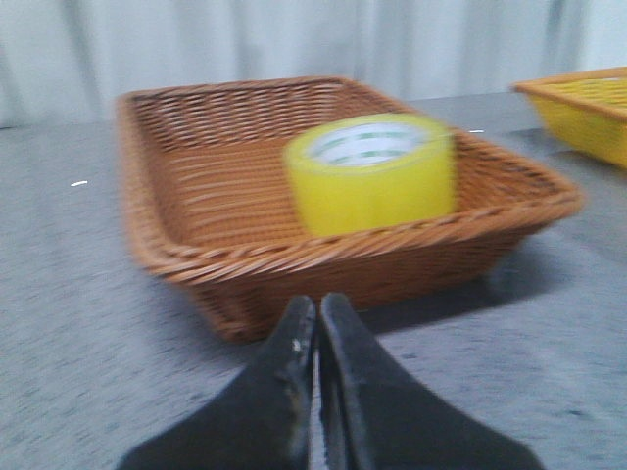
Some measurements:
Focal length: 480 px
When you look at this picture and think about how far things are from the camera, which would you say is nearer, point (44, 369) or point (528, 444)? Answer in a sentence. The nearer one is point (528, 444).
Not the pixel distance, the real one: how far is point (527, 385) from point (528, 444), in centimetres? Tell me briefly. 3.4 cm
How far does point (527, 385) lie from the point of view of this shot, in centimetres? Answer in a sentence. It's 22.9 cm away.
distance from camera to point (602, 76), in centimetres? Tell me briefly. Around 55.7 cm.
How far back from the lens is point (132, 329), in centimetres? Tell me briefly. Maybe 25.9 cm.
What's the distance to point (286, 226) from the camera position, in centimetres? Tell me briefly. Around 34.2 cm.
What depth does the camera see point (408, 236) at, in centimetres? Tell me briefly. Roughly 22.1 cm from the viewpoint.
